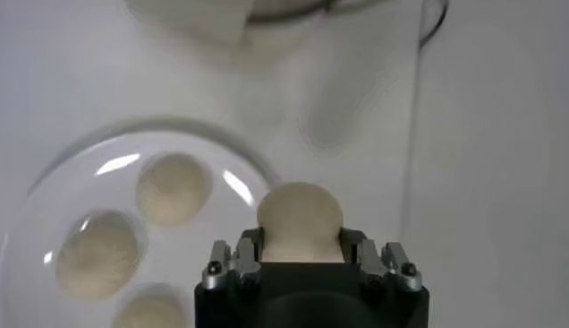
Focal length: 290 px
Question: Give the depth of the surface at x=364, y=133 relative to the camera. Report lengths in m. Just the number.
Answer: 0.510

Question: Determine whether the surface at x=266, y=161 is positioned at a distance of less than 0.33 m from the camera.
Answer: no

